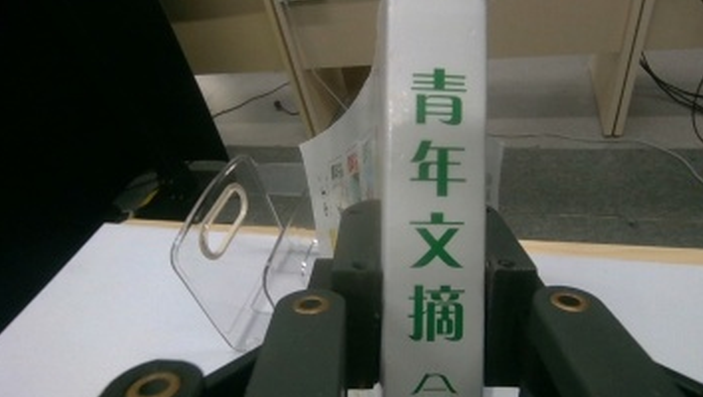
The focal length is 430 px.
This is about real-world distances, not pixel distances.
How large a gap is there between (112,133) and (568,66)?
194.6 centimetres

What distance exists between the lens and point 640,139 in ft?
4.88

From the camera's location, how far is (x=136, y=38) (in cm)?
138.5

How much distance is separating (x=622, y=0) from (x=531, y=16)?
0.26 metres

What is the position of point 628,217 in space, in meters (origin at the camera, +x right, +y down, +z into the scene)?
(0.841, 0.057, 1.253)

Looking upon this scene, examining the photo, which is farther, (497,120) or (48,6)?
(497,120)

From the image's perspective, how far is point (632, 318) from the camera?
0.37 metres

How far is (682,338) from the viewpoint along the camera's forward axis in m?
0.34

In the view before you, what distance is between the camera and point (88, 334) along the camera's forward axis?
493mm

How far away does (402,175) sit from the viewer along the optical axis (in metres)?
0.08

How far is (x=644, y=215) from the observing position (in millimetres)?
1245

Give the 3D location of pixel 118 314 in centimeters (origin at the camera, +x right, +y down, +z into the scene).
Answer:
(-26.7, 13.4, 50.7)

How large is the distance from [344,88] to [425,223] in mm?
2025

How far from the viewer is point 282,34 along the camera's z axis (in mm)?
1619

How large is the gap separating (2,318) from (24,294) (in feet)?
0.27

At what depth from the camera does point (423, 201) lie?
76 mm

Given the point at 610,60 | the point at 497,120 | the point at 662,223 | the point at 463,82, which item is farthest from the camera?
the point at 497,120

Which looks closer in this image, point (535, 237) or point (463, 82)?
point (463, 82)

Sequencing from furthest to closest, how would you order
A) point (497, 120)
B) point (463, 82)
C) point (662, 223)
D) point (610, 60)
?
point (497, 120)
point (610, 60)
point (662, 223)
point (463, 82)

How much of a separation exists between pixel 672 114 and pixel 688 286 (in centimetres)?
153.4

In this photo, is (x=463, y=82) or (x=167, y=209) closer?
(x=463, y=82)

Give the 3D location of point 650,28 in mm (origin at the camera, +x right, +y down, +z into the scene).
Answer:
(916, -521, 1267)

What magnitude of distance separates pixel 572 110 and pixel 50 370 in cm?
181.5
